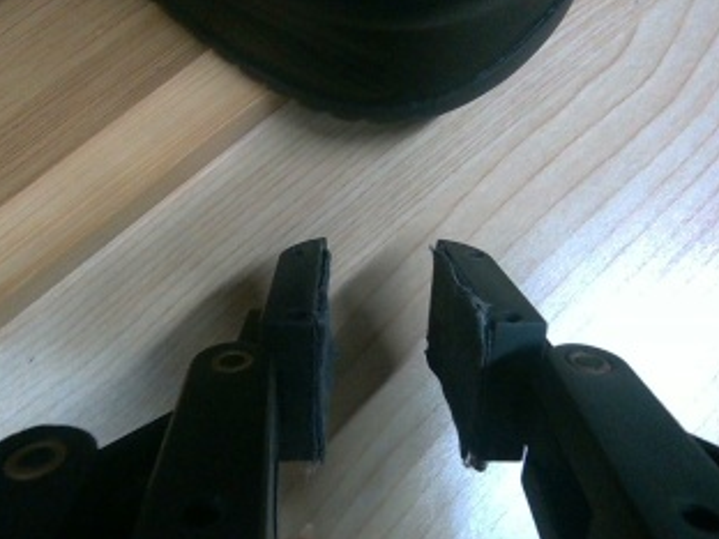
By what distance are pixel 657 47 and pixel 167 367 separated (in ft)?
0.520

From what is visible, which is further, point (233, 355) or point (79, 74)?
point (79, 74)

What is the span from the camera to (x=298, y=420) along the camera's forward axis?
0.076 m

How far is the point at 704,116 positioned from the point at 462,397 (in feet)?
0.369

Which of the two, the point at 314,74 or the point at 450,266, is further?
the point at 314,74

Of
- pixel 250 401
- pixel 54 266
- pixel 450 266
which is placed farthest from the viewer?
pixel 54 266

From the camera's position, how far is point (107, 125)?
0.418 ft

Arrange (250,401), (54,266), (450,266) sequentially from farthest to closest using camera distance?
(54,266) > (450,266) > (250,401)

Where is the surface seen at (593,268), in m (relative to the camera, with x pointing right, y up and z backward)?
(0.059, 0.000, -0.129)

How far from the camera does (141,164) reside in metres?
0.121

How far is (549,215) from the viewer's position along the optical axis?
13.2 cm

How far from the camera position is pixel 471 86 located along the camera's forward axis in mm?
126

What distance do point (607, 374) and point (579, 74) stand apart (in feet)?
0.336

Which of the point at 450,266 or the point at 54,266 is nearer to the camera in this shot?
the point at 450,266

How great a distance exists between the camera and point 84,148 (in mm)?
121

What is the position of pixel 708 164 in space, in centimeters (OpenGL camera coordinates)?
(9.2, 2.8, -13.6)

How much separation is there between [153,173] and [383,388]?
77 millimetres

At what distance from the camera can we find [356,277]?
127mm

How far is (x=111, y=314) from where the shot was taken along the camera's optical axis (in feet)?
0.405

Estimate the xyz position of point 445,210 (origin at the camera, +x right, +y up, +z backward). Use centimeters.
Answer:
(2.2, 1.5, -13.2)

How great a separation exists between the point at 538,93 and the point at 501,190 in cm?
3.1

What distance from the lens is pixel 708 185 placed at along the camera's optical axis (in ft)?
0.442
